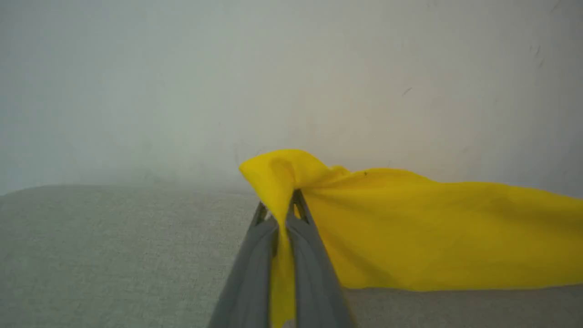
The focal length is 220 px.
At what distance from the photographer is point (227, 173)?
41.7 centimetres

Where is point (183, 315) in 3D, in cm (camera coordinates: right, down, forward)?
(-8.0, 11.8, 16.4)

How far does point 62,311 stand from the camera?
153mm

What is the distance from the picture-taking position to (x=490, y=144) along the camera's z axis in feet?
1.21

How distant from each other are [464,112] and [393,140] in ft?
0.36

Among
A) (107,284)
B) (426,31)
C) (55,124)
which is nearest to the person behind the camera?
(107,284)

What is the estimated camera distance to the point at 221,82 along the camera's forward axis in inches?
12.51

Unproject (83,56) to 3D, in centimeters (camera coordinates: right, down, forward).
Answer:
(-28.7, -13.9, 29.8)

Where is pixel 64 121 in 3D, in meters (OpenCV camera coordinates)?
(-0.375, -0.060, 0.358)

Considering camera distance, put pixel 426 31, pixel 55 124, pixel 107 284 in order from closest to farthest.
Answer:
pixel 107 284 < pixel 426 31 < pixel 55 124

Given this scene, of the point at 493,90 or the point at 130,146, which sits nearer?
the point at 493,90

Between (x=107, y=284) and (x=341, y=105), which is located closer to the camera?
(x=107, y=284)

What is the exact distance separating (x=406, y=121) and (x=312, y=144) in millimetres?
151

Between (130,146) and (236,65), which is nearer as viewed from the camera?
(236,65)

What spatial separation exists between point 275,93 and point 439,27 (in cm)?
22.3

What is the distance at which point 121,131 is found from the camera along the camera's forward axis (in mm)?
369

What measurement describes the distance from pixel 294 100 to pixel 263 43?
0.09 metres

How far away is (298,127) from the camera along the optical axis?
1.176 feet

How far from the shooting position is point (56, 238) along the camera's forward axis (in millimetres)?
204

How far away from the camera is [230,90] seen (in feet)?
1.07

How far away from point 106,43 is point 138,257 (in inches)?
10.96

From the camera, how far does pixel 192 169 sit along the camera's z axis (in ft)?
1.35

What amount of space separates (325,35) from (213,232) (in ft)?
0.87
